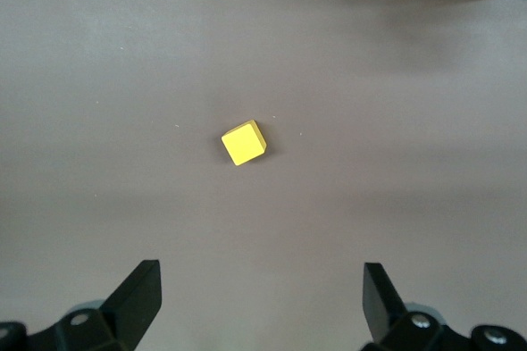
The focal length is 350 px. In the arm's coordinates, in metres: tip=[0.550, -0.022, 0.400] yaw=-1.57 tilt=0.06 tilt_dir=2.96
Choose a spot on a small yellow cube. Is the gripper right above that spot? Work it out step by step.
Small yellow cube: pixel (245, 143)
Where the gripper would land: (281, 138)
Gap right in the picture ≈ -0.053 m
Gap up in the picture ≈ 0.001 m
Picture right, in the arm's axes = (cos(yaw), sin(yaw)) = (cos(-1.57), sin(-1.57)) = (0.001, -1.000)
Picture up, in the arm's axes = (-sin(yaw), cos(yaw)) = (1.000, 0.001)
Move = gap right · picture right + gap up · picture up = -0.053 · (0.001, -1.000) + 0.001 · (1.000, 0.001) = (0.001, 0.053) m
New position = tip + move = (0.550, -0.022) + (0.001, 0.053) = (0.551, 0.031) m
Distance to move = √(0.001² + 0.053²) = 0.053 m
Lined up (within 0.02 m)? 0.053 ≥ 0.02, so no
